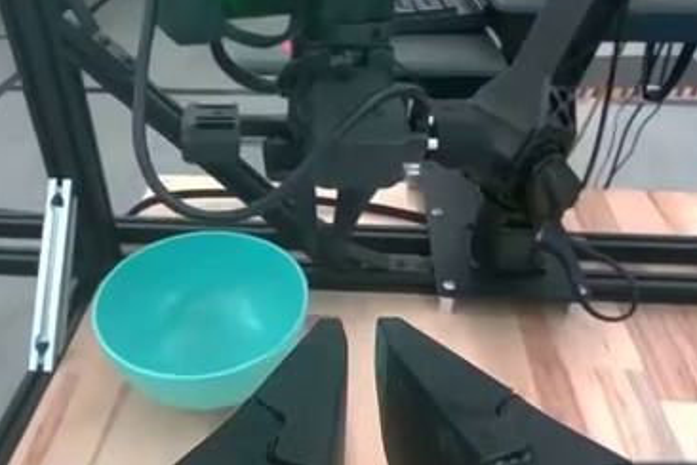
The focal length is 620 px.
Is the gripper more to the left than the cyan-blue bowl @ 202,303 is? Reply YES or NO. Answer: NO
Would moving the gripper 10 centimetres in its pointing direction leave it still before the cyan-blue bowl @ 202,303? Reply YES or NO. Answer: YES
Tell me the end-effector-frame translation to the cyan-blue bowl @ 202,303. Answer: 8.8 centimetres left, 17.1 centimetres down, 34.6 centimetres forward
